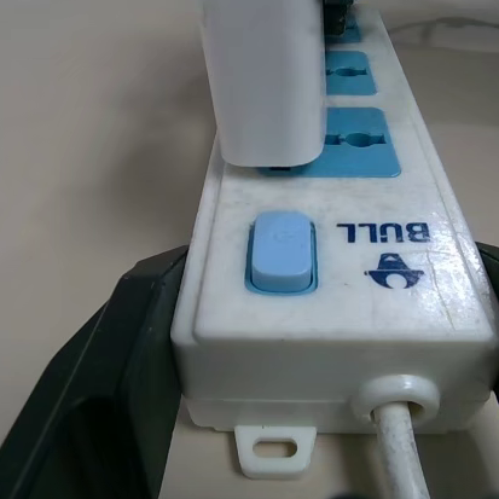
If the goal is to get the power strip farther from the photo's vertical midline, should I tap its left or right side? Answer: Left.
A graduated filter darkens the photo progressively toward its top edge. Which of the power strip or the blue switch gets darkened more? Answer: The blue switch.
Which side of the power strip, left or right as the camera sees it, would you poke so that it slides closer to the blue switch? Answer: Right.
